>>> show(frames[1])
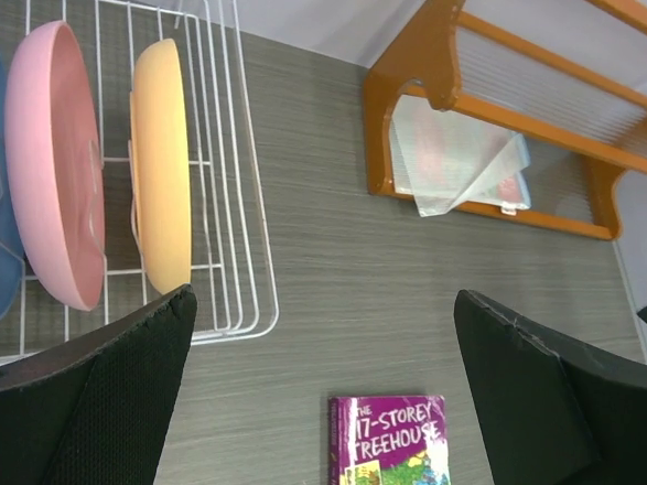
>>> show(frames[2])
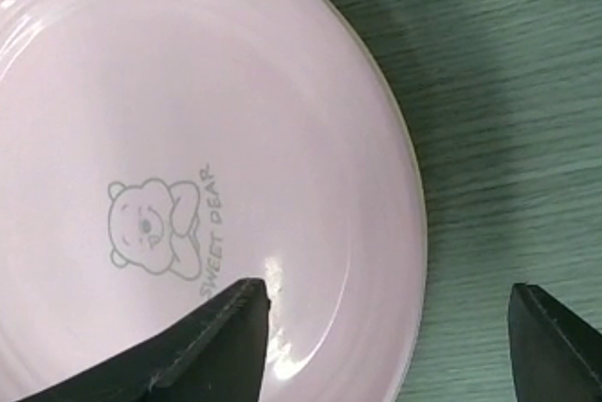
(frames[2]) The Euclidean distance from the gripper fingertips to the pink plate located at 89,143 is 138 millimeters.
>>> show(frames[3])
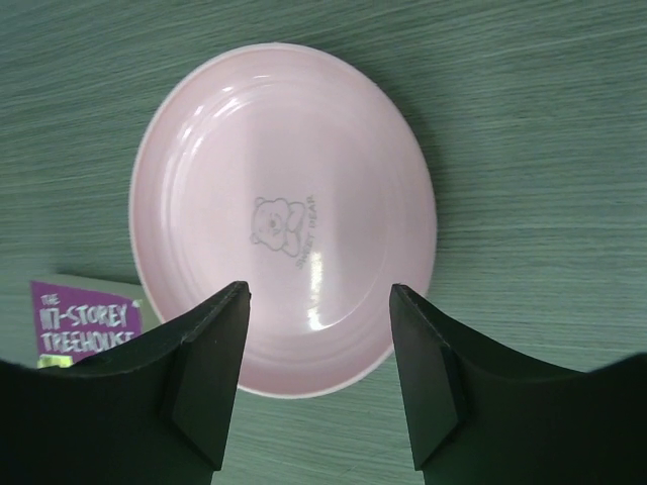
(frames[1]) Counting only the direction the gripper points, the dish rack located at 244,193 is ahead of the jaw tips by 266 millimeters.
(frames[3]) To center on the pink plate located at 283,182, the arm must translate left.
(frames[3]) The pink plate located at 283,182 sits 236 millimeters from the camera.
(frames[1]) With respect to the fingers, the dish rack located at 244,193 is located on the left.
